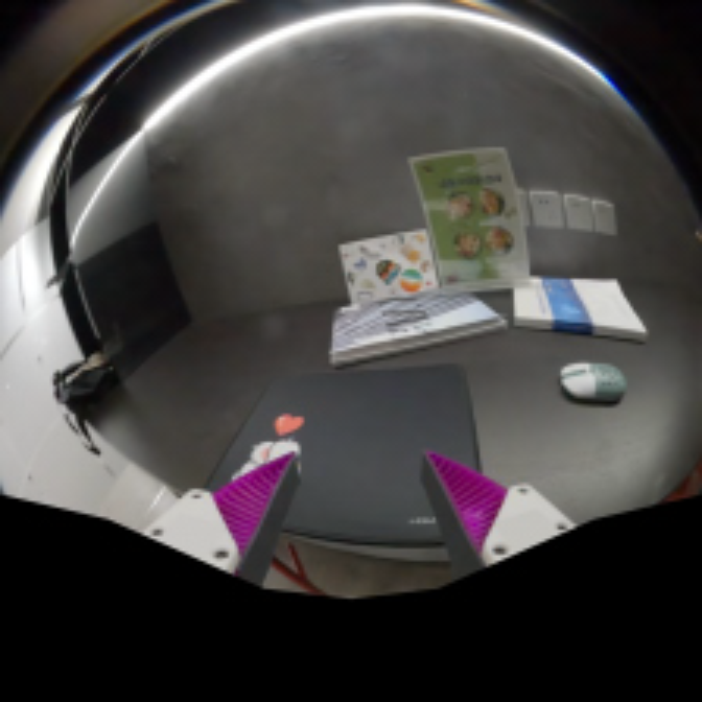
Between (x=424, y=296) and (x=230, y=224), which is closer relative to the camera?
(x=424, y=296)

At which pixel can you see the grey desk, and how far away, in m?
[252,346], 0.595 m

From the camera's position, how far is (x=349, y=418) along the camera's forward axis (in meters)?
0.323

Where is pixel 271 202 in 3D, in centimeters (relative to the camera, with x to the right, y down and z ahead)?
(-21.6, -39.8, 63.7)

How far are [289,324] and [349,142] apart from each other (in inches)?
18.70

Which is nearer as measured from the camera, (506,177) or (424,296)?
(506,177)

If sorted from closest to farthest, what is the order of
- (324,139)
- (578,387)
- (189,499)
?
(189,499)
(578,387)
(324,139)

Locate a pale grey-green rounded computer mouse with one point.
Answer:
[593,383]

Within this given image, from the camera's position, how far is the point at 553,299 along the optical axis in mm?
414

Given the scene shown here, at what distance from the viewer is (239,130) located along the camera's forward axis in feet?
1.750

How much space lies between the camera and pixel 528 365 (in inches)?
12.66

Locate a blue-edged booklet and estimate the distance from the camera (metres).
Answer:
(581, 308), 0.361 metres

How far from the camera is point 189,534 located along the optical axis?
0.208 ft

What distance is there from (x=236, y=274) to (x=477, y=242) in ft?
2.241

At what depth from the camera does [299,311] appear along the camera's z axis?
72.2 cm

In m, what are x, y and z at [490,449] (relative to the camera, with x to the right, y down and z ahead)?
(0.137, 0.098, 0.233)

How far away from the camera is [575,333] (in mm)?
345

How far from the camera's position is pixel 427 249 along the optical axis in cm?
59.2

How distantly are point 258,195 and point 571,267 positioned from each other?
0.852 metres

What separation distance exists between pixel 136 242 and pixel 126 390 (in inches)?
20.46
